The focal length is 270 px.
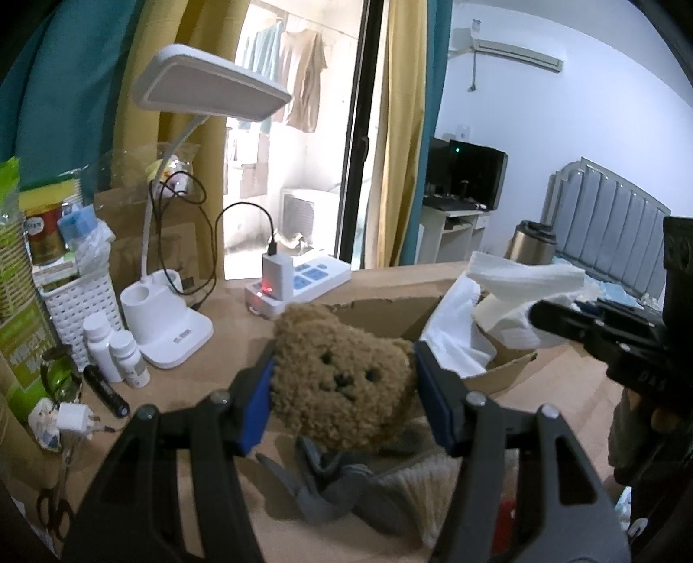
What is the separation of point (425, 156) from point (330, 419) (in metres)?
1.20

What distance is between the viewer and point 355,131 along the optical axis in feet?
3.59

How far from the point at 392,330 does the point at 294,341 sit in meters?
0.23

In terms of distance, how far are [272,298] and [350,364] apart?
28.4cm

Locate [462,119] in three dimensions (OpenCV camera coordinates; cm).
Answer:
(96.3, -131.0, 171.9)

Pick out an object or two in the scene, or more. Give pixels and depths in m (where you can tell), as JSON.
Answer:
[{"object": "power strip", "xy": [299, 282]}, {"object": "white desk lamp", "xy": [173, 321], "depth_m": 0.283}, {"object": "white basket", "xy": [82, 303]}, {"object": "cardboard box", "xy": [386, 312], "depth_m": 0.307}, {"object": "brown teddy bear", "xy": [342, 377], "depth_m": 0.093}]

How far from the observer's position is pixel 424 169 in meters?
1.09

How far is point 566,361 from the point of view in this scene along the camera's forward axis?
1.000 feet

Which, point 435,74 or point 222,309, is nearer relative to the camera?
point 222,309

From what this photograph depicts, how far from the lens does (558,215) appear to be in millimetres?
1535

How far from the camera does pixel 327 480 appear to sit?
0.519ft

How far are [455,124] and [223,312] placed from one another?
2.21 m

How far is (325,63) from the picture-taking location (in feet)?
4.10

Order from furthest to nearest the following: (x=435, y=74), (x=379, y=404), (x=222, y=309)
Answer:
(x=435, y=74), (x=222, y=309), (x=379, y=404)

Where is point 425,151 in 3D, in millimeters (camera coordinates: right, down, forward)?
(358, -569, 1039)

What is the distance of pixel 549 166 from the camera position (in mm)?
1474

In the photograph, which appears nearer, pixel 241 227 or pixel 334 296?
pixel 334 296

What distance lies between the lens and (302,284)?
15.92 inches
